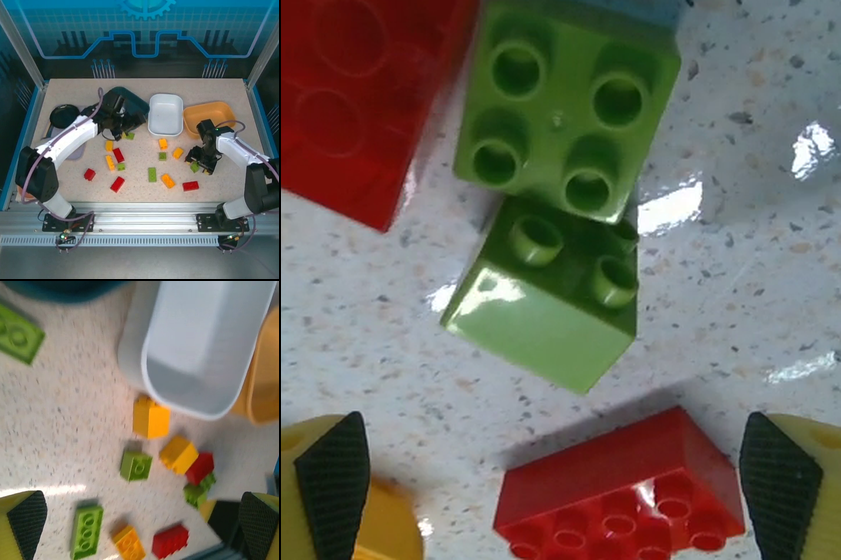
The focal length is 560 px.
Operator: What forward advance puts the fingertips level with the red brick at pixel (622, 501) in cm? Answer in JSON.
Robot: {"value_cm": 3.2}
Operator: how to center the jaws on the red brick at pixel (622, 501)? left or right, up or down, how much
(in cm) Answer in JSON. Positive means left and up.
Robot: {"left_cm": -1.9, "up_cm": -5.5}
